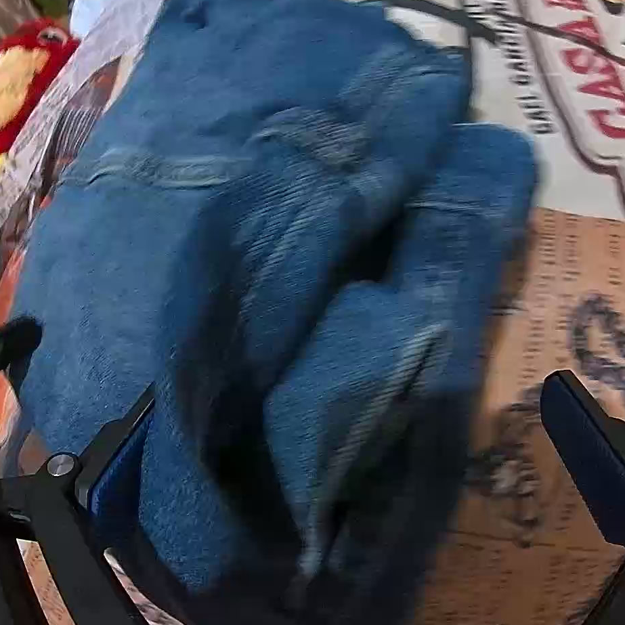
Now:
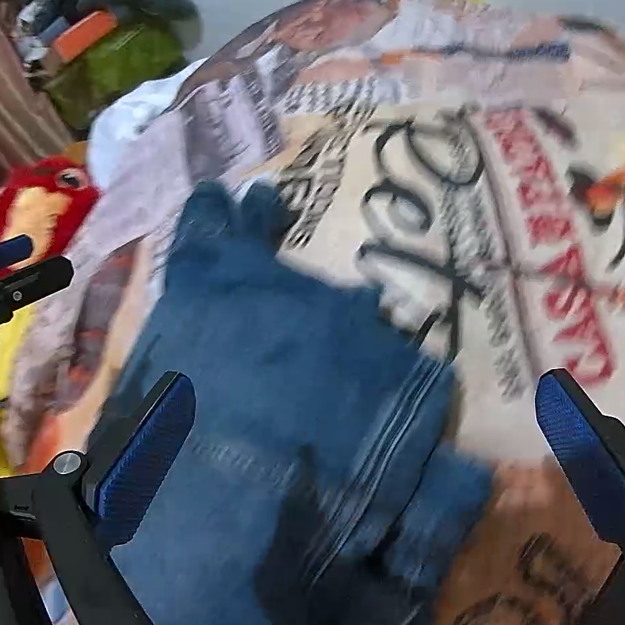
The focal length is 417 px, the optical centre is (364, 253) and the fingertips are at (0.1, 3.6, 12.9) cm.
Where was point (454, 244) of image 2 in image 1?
out of view
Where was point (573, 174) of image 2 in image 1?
out of view
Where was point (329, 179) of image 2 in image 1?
out of view
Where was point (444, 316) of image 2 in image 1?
[458, 52]
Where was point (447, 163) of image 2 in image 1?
out of view
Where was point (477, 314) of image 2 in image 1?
[493, 52]
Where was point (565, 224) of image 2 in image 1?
out of view
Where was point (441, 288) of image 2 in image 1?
[454, 27]
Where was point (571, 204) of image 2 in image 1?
out of view
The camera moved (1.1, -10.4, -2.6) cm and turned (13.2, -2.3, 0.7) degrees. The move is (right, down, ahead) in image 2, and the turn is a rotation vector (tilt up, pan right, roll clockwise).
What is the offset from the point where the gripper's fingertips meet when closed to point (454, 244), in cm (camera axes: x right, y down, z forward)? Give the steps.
In image 1: out of view, so can't triangulate
Depth ~ 28.2 cm
Right of the camera = (x - centre x) * depth / focal length = (454 - 364) * 28.2 / 417 = 6.1 cm
Down from the camera = (y - centre y) * depth / focal length = (244 - 253) * 28.2 / 417 = -0.6 cm
From the fingertips = (right, down, depth) - fingertips = (6.1, -0.6, 28.2) - (0.1, 3.6, 12.9) = (6.0, -4.2, 15.3) cm
Between the fingers? no
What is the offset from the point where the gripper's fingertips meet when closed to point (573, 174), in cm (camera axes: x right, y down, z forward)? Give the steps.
In image 1: out of view, so can't triangulate
Depth ~ 30.3 cm
Right of the camera ~ 16.9 cm
Down from the camera ~ -6.4 cm
From the fingertips = (right, down, depth) - fingertips = (16.9, -6.4, 30.3) - (0.1, 3.6, 12.9) = (16.8, -10.0, 17.4) cm
Between the fingers? no
